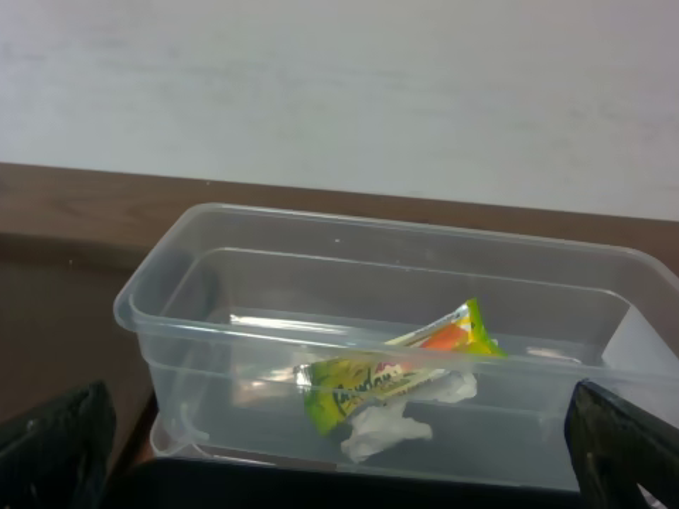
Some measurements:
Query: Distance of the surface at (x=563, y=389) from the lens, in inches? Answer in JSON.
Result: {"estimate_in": 8.5}
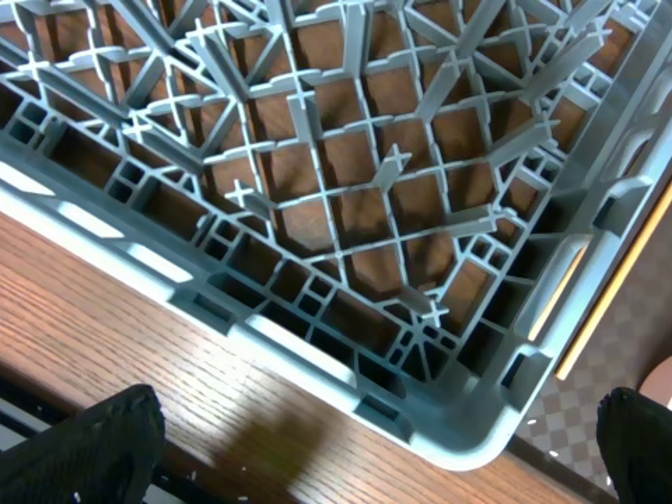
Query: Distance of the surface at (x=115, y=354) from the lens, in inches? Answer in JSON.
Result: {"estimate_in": 11.9}
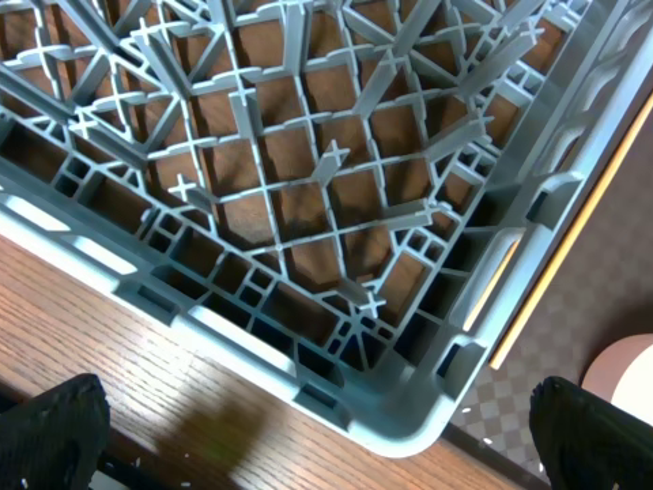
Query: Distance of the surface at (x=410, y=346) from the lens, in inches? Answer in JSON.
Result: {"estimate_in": 11.3}
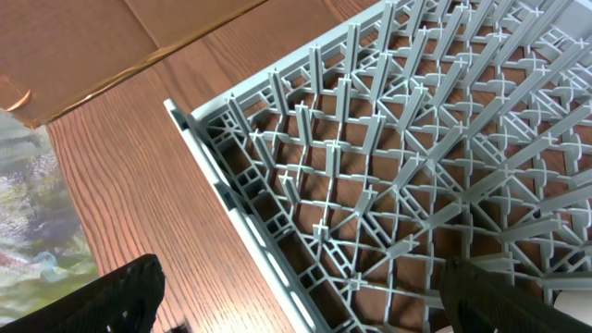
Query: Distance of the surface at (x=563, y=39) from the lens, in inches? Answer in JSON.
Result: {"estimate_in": 15.5}
